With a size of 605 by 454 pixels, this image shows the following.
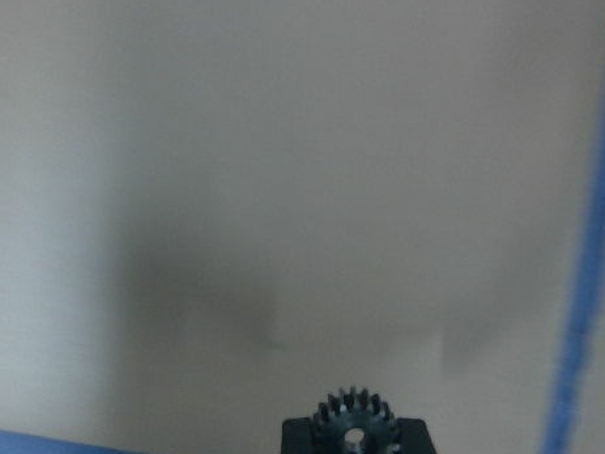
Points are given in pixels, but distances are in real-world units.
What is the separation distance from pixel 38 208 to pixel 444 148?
121 mm

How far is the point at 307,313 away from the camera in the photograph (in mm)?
183

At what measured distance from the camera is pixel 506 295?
0.589ft

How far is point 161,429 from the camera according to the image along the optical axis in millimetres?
190

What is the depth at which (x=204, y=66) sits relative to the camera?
0.570 feet

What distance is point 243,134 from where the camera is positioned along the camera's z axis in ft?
0.58

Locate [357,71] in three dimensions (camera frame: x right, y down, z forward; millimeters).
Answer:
(16, -44, 172)

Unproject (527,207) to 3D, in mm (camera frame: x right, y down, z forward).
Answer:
(65, -6, 176)

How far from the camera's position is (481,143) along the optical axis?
0.17m

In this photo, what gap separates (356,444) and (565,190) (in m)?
0.09

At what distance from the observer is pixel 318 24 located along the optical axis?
171 millimetres

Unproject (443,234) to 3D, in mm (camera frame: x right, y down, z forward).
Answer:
(41, 2, 178)

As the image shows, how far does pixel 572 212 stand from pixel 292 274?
0.08 metres

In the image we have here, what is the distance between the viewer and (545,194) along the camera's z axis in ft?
0.57

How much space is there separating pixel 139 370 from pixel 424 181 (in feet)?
0.34

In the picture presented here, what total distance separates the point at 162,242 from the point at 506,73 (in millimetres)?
110

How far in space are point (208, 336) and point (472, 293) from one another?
8.1 cm

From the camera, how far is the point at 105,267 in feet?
0.60
